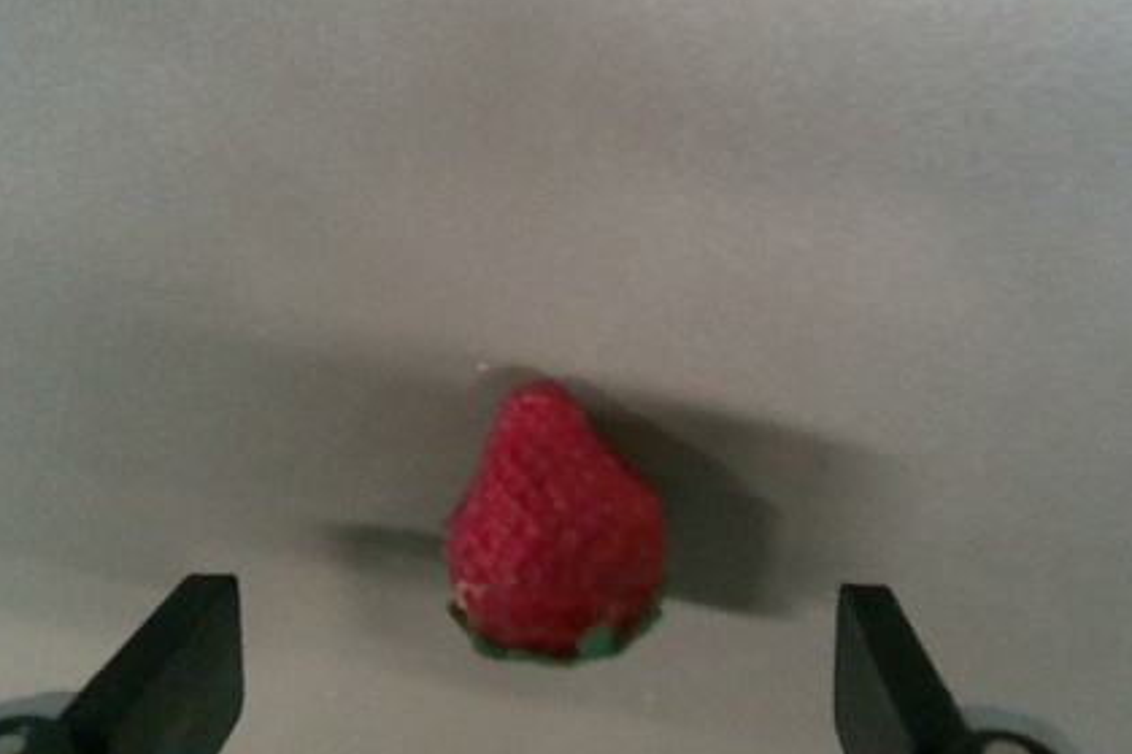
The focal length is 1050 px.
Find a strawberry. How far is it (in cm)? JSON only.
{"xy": [557, 547], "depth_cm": 13.8}
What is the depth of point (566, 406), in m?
0.15
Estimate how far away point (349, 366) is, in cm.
15.1
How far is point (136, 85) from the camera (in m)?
0.14
